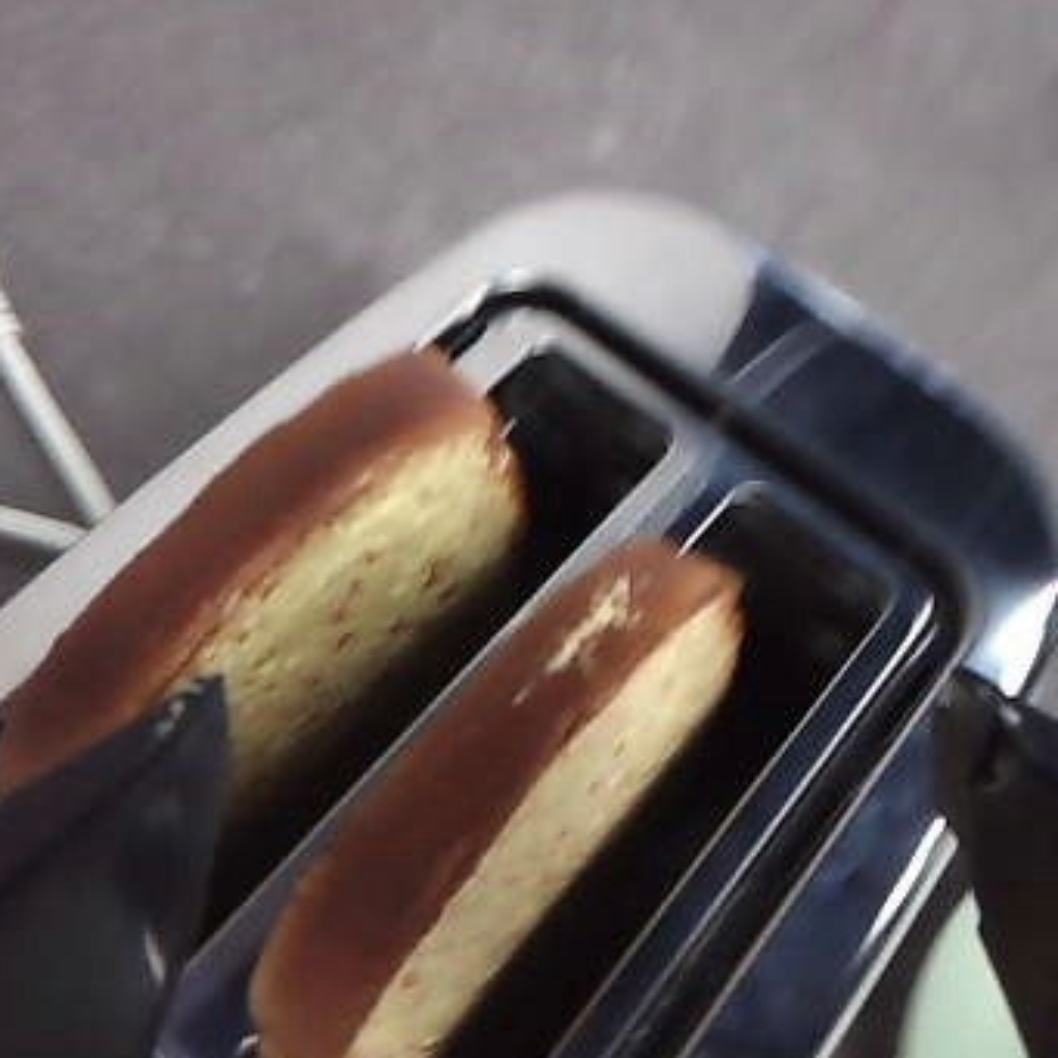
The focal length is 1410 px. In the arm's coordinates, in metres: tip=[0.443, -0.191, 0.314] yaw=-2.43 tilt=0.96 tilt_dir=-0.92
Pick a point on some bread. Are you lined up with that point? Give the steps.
Bread: pixel (488, 814)
Spot straight below the gripper: (522, 1014)
Gap right in the image ≈ -0.008 m
Gap up in the image ≈ 0.016 m
Image right, in the arm's axes = (cos(yaw), sin(yaw)) = (cos(-2.43), sin(-2.43)) = (-0.757, -0.653)
Image up, in the arm's axes = (-sin(yaw), cos(yaw)) = (0.653, -0.757)
Move = gap right × image right + gap up × image up = -0.008 × (-0.757, -0.653) + 0.016 × (0.653, -0.757) = (0.017, -0.007) m
New position = tip + move = (0.443, -0.191) + (0.017, -0.007) = (0.460, -0.198) m
Distance to move = √(0.017² + (-0.007)²) = 0.018 m
Lined up (within 0.02 m)? 0.018 < 0.02, so yes
